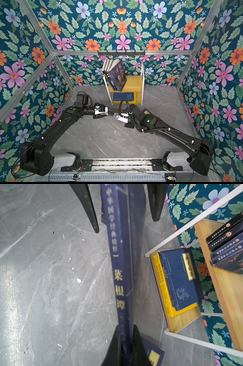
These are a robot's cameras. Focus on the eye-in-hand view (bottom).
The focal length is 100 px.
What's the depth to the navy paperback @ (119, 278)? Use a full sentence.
The navy paperback @ (119, 278) lies at roughly 5.9 cm from the camera.

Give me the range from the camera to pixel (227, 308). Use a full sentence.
From where the picture was taken, pixel (227, 308) is about 21.4 cm away.

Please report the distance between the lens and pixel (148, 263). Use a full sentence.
Relative to the camera, pixel (148, 263) sits at a depth of 41.6 cm.

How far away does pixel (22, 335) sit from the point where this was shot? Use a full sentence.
The camera is separated from pixel (22, 335) by 22.9 cm.

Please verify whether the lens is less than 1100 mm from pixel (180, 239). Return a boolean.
true

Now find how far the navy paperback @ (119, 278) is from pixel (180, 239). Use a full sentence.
The distance separating pixel (180, 239) and the navy paperback @ (119, 278) is roughly 63.7 cm.

